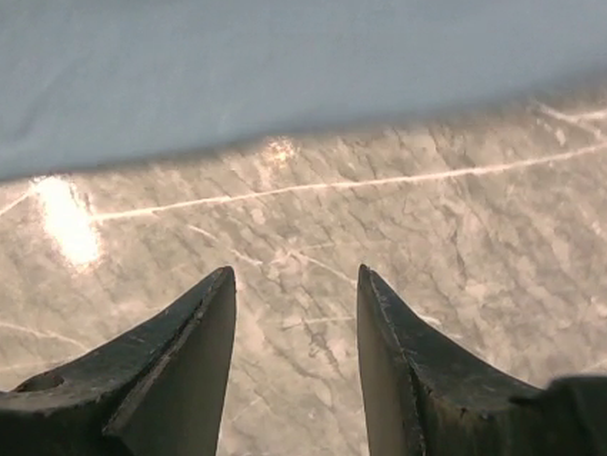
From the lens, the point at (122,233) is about 0.311 m away.
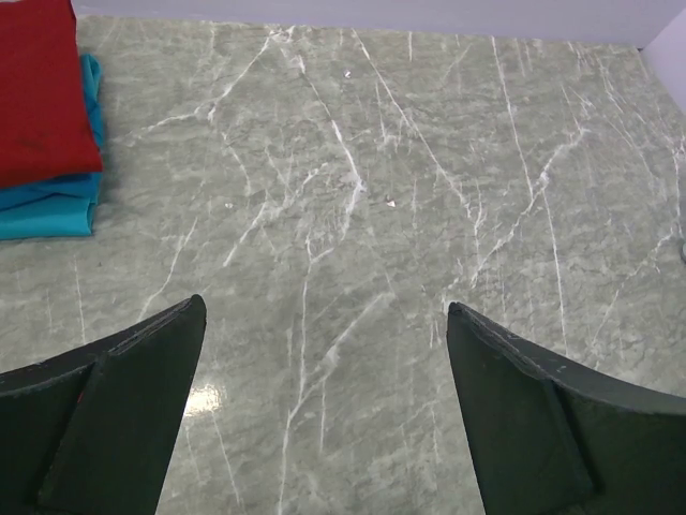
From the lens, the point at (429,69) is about 0.591 m away.
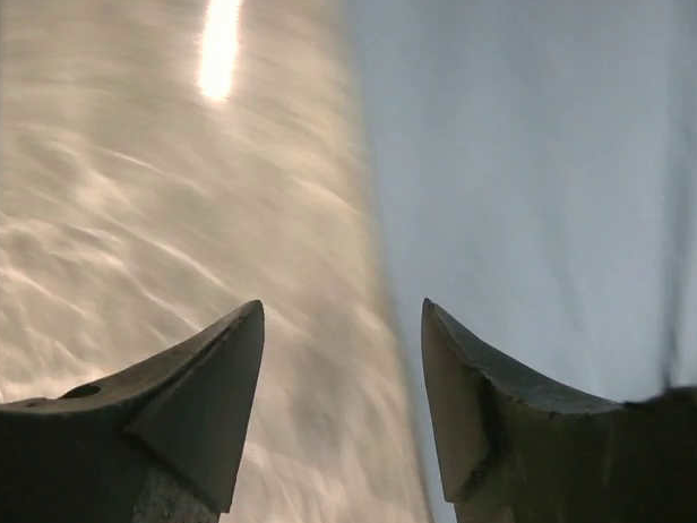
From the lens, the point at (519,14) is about 0.216 m away.
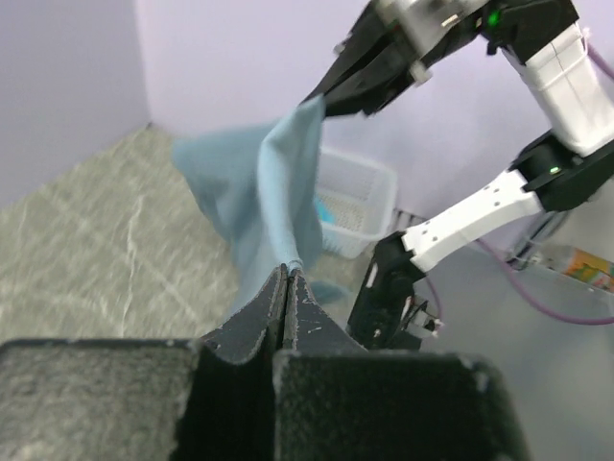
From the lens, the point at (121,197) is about 0.807 m away.
